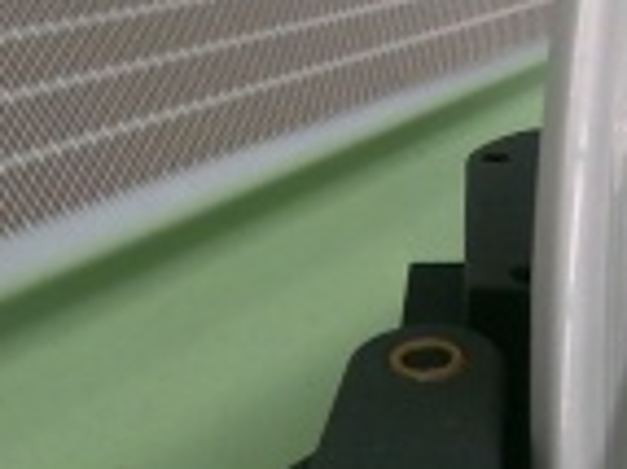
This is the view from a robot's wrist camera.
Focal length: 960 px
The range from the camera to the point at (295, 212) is 0.202 metres.
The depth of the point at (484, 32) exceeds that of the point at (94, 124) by 0.088 metres.
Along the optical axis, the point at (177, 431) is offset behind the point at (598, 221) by 0.093 metres.
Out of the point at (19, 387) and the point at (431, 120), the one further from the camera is the point at (431, 120).
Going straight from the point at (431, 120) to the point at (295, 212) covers 0.049 metres.
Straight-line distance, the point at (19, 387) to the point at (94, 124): 0.058 metres.
